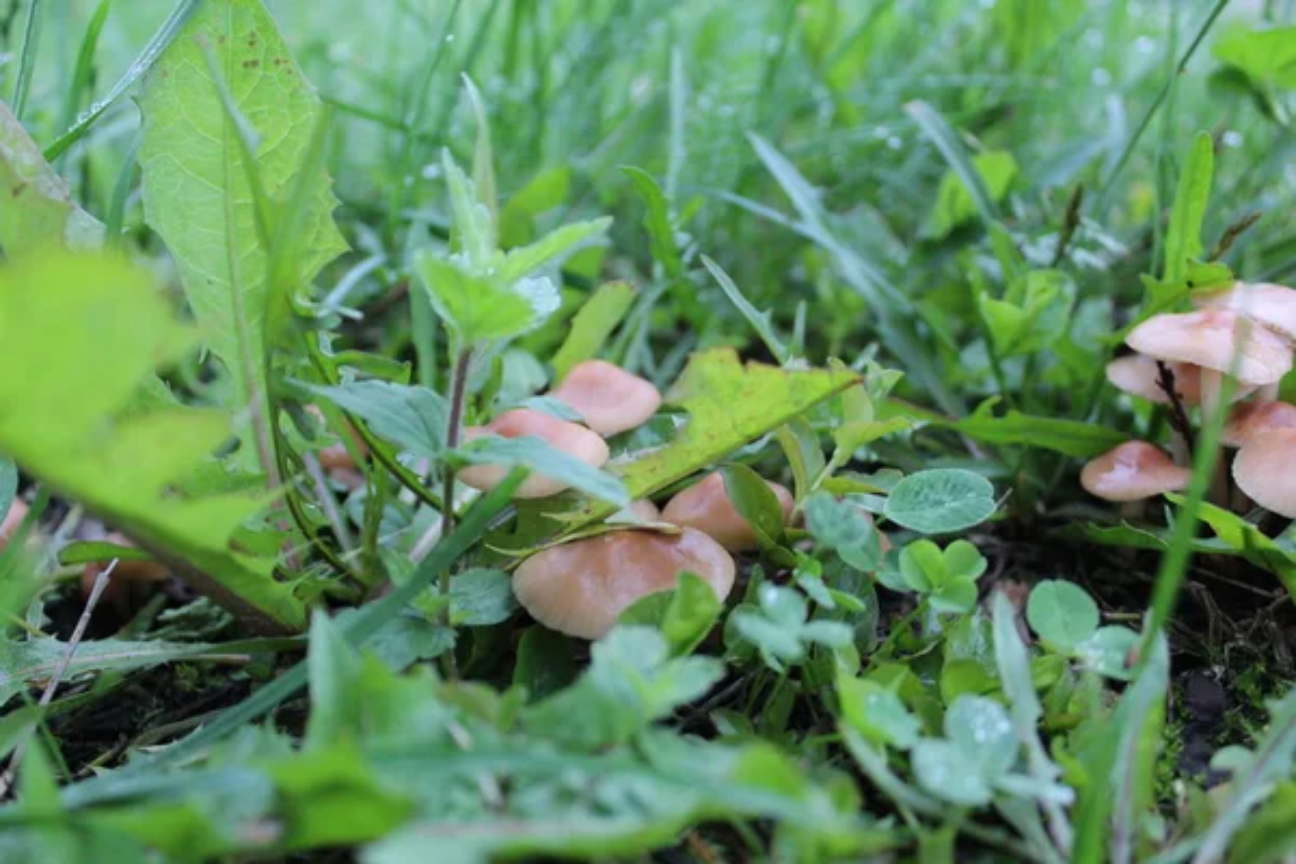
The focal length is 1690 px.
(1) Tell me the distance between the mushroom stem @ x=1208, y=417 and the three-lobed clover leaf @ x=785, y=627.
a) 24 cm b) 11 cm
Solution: b
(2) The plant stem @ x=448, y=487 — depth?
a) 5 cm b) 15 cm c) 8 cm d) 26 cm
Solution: d
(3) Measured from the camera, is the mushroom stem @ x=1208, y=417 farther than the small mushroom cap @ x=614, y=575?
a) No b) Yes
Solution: b
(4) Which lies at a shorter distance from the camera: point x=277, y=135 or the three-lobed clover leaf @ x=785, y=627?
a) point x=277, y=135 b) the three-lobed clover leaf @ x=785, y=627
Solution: b
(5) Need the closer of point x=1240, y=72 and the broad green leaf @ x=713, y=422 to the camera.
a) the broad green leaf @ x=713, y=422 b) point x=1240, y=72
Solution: a
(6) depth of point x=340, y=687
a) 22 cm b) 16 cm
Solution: a
